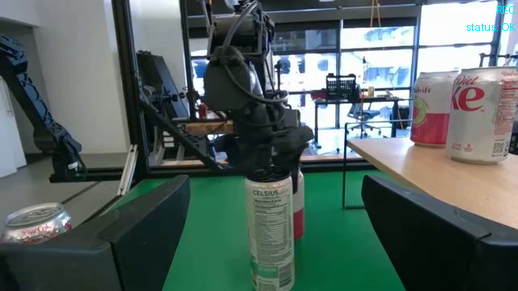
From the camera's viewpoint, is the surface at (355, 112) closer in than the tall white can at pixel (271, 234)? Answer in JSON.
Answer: {"answer": false}
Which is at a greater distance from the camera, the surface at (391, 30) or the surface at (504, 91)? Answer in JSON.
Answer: {"answer": "surface at (391, 30)"}
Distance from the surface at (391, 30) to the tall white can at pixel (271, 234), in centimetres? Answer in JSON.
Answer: {"answer_cm": 480}
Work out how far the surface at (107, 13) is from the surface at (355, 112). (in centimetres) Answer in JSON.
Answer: {"answer_cm": 370}
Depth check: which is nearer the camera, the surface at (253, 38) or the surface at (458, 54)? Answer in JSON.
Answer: {"answer": "surface at (253, 38)"}
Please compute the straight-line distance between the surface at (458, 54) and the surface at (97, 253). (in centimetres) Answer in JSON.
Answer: {"answer_cm": 539}
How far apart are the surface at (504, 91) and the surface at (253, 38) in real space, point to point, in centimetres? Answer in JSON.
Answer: {"answer_cm": 31}
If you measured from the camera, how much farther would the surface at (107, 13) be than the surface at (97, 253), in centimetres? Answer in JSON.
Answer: {"answer_cm": 339}
